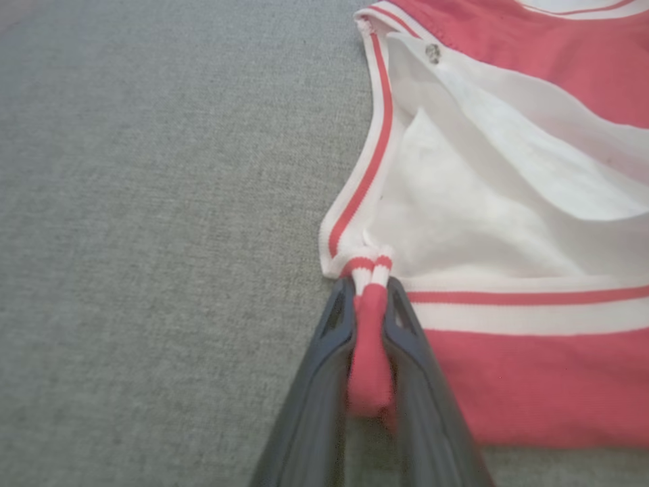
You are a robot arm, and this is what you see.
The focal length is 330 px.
(1) In this picture, how far from the camera is point <516, 279>? A rough figure will do.
Solution: 92 mm
(2) Need depth of point <197, 368> from the camera. A rough figure will do.
Solution: 92 mm
(3) How far away from the viewer does point <187, 454> sit? A rough figure will do.
Solution: 85 mm
